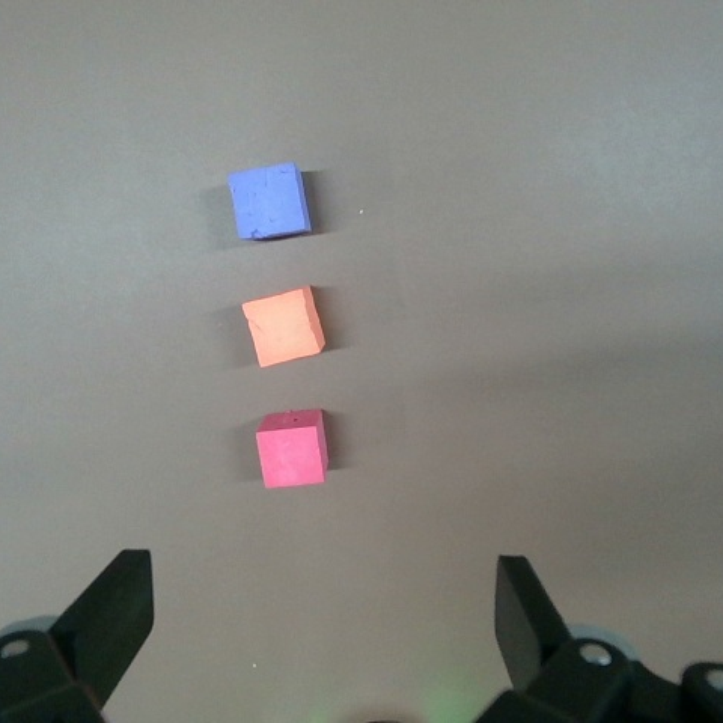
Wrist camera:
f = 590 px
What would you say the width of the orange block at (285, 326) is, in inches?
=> About 2.6 in, judging by the image.
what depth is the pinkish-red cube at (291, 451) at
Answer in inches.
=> Estimated at 22.5 in.
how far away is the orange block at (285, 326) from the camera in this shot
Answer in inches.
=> Its depth is about 21.3 in.
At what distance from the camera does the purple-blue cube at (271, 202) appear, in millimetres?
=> The depth is 523 mm.
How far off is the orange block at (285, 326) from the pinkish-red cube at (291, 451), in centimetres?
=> Estimated: 12.3 cm.
